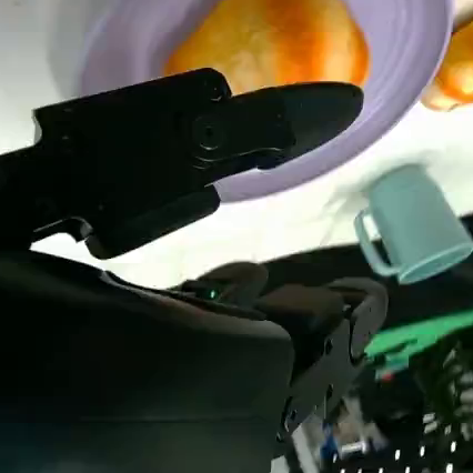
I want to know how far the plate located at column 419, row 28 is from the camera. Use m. Close to 0.238 m.
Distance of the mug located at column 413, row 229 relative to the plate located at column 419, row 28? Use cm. Around 19.7 cm.
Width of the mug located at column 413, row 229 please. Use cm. Close to 9.6 cm.
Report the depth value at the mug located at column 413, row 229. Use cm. The depth is 39.7 cm.
